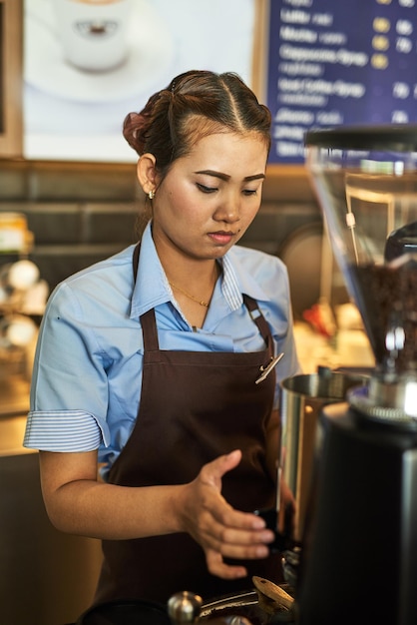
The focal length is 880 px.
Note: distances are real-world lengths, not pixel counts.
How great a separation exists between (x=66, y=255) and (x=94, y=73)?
516mm

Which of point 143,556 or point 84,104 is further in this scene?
point 84,104

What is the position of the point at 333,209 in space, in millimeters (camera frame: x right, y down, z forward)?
(118, -97, 831)

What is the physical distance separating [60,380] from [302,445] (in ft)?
1.38

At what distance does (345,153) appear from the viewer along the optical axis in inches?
30.5

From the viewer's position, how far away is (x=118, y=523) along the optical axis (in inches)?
40.5

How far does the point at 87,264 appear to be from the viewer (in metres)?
2.56

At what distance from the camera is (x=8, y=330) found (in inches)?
84.4

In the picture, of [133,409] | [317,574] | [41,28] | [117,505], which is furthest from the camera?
[41,28]

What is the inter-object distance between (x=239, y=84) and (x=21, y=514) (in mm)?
965

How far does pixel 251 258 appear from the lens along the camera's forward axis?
148cm

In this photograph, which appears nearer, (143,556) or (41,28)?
(143,556)

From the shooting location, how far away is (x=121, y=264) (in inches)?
50.5

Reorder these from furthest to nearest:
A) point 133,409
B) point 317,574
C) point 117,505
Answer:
point 133,409, point 117,505, point 317,574

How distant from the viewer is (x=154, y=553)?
1.29 meters

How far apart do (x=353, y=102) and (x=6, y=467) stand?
5.40 ft

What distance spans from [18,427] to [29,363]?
37cm

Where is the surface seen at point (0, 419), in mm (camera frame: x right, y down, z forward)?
(-455, 235, 1931)

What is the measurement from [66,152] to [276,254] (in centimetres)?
86

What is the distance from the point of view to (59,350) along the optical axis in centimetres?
115

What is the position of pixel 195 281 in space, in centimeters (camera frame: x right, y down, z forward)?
(-2, -5, 132)

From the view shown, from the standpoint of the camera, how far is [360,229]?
82 centimetres

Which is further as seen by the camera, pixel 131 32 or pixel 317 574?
pixel 131 32
